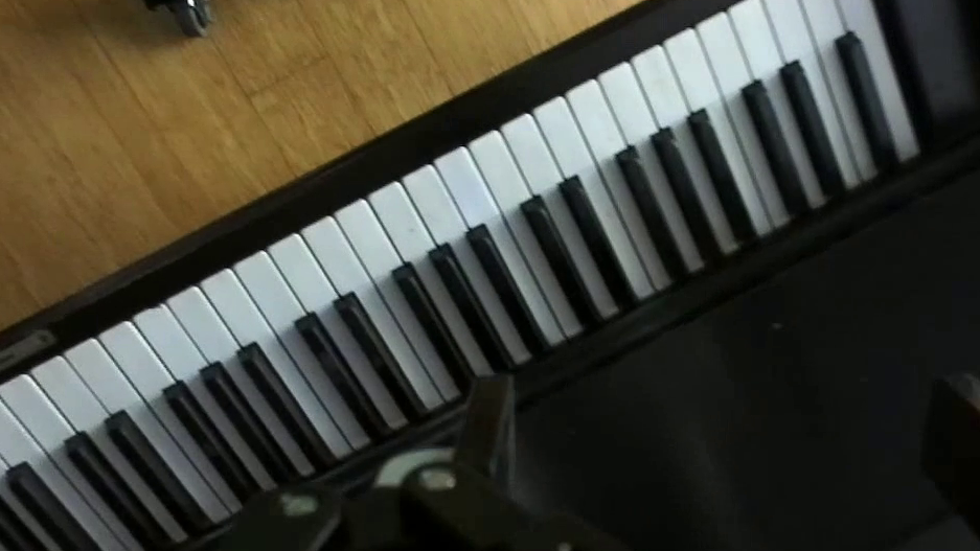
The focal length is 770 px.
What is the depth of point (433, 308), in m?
0.51
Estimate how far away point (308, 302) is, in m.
0.49
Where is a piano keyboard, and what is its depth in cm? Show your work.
Position in the image: (86, 467)
Edge pixels: (324, 217), (427, 413)
Span in pixels = sqrt((427 - 324)^2 + (413 - 217)^2) = 221 px
True span ≈ 14.7 cm
Distance = focal length * true span / span in pixels = 770 * 14.7 / 221 = 51.2 cm
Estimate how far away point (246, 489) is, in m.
0.51
